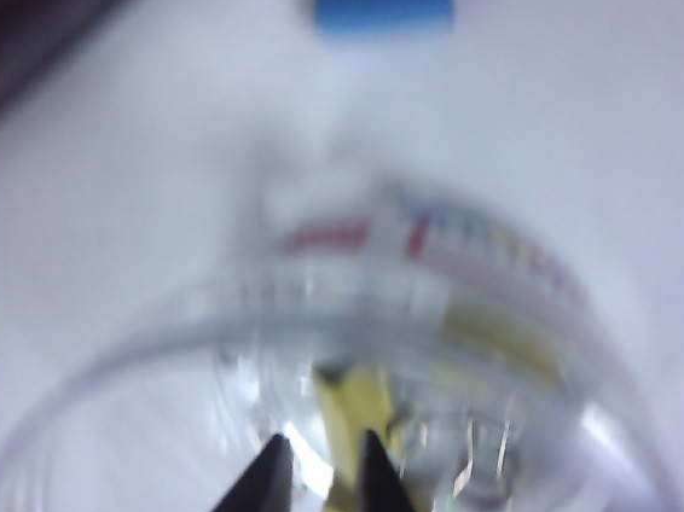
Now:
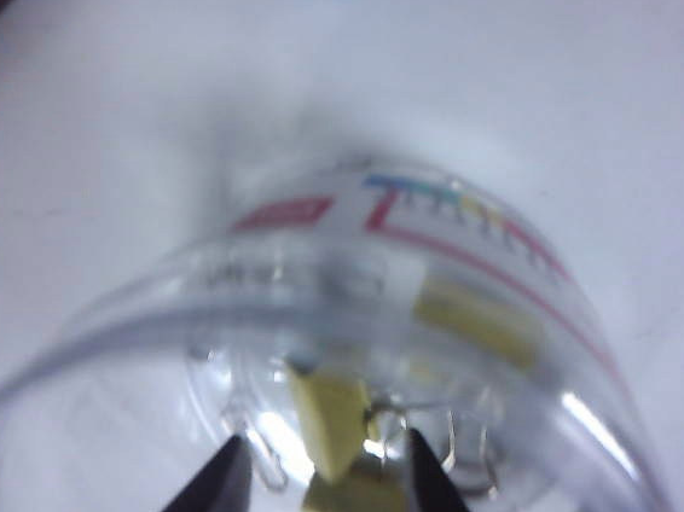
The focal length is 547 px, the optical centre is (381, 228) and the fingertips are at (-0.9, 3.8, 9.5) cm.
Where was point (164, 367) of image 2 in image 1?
[197, 378]
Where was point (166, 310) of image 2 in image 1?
[206, 323]
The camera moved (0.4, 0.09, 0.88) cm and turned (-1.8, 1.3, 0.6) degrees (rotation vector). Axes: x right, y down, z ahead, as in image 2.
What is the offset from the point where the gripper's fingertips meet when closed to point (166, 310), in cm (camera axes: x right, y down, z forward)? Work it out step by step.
In image 1: (206, 323)
Lens distortion: small
With the camera's turn undone = (206, 323) rotated by (1.8, -1.3, -0.6) degrees = (194, 308)
Disparity in x = 194 - 166 = 28 px
Pixels from centre = 194 - 381 = -187 px
Depth = (focal length * move right - pixels from centre * move ahead) / disparity = (547 * 0.4 - (-187) * 0.88) / 28 = (218.8 - (-164.56)) / 28 = 383.36 / 28 = 13.7 cm
Right of the camera = (x - centre x) * depth / focal length = (166 - 381) * 13.7 / 547 = -5.4 cm
Down from the camera = (y - centre y) * depth / focal length = (310 - 228) * 13.7 / 547 = 2.1 cm
From the fingertips = (right, down, depth) - fingertips = (-5.4, 2.1, 13.7) - (-0.9, 3.8, 9.5) = (-4.5, -1.7, 4.2) cm
Would closing now pinch that exact spot? no
